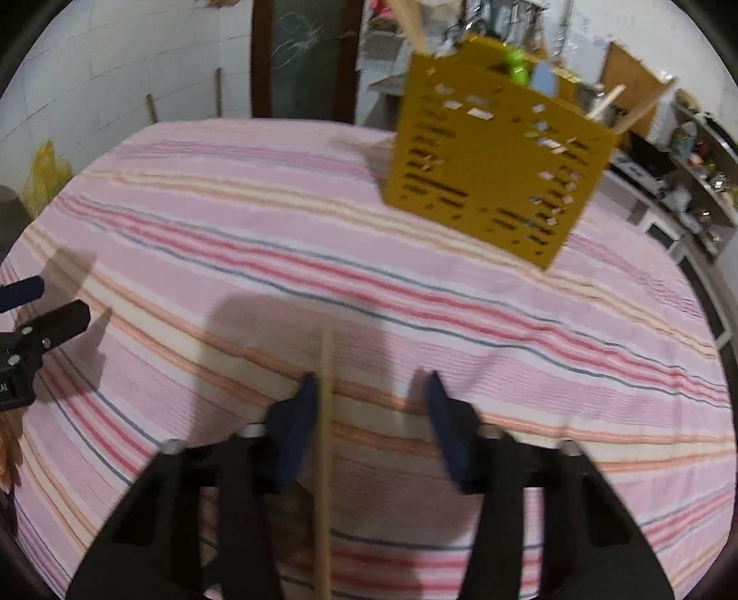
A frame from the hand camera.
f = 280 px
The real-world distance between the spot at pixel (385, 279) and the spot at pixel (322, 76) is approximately 1.556 m.
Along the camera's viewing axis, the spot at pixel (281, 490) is 0.064 m out.
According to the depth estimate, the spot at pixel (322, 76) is 1.139 m from the camera.
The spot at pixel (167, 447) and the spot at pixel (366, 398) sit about 0.087 m from each other.
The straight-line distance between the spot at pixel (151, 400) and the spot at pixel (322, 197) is 0.192 m.
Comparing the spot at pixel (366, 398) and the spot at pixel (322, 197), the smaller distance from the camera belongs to the spot at pixel (366, 398).
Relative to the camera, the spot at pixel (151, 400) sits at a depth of 0.105 m.
